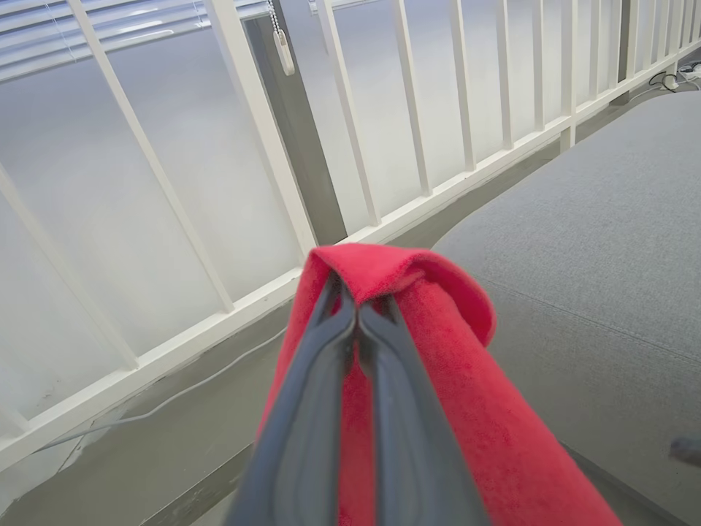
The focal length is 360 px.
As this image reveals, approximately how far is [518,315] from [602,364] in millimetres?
110

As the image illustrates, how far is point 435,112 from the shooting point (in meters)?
1.227

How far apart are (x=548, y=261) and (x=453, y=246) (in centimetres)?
15.0

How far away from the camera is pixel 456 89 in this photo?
4.110 feet

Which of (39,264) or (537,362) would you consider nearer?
(537,362)

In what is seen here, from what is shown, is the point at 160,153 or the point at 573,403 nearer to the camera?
the point at 573,403

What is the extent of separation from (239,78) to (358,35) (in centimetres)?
53.8

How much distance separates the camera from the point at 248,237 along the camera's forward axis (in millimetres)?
965

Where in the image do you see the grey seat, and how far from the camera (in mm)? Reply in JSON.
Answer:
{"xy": [642, 242], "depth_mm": 463}

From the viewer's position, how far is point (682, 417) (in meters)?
0.359

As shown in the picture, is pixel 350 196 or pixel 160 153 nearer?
pixel 160 153

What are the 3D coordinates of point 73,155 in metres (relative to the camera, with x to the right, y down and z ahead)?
(-0.561, -0.217, 0.686)

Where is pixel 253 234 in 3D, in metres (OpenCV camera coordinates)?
(-0.267, -0.079, 0.973)

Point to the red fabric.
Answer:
[460,409]

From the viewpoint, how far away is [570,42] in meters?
1.091

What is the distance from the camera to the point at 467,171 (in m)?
1.050

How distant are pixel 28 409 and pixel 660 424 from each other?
1119 millimetres

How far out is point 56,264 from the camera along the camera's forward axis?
523mm

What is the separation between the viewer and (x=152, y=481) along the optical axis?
647mm
